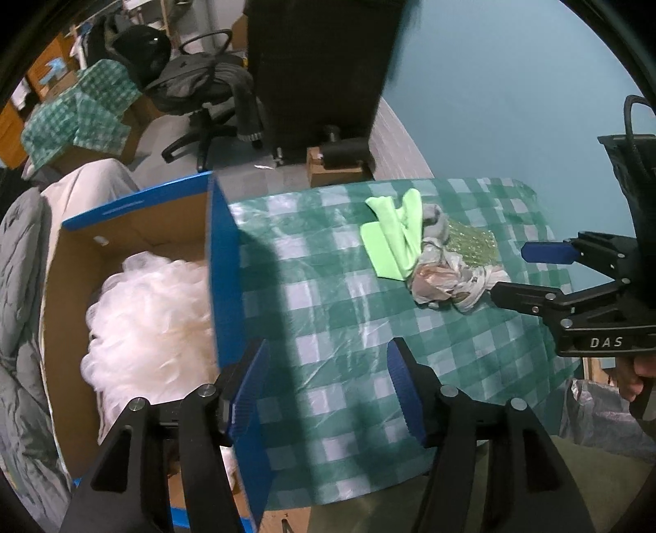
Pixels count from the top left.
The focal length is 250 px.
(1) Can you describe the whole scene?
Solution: A table with a green and white checked cover stands against a pale blue wall, with a bright green cloth and some crumpled items near its far side. To the left is an open box with blue outer sides holding white, ruffled material, and a black office chair stands in the background. Black gripper jaws with dark blue tips reach in from the bottom, and a hand holds another similar gripper at the right.
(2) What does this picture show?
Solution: It shows a gripper's-eye view of a table with a green and white checked cover, a few crumpled cloth-like items on it, and an open box of white fluffy material beside it.
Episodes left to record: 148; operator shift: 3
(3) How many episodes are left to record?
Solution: There are 148 episodes left to record.
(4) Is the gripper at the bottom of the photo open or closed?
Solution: It is open.
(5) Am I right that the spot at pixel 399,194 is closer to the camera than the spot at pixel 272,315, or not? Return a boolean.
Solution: false
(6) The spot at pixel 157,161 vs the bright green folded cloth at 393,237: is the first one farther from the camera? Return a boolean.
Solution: true
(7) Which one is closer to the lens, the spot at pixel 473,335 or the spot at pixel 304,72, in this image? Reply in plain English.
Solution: Between the spot at pixel 473,335 and the spot at pixel 304,72, the one that comes first in depth is the spot at pixel 473,335.
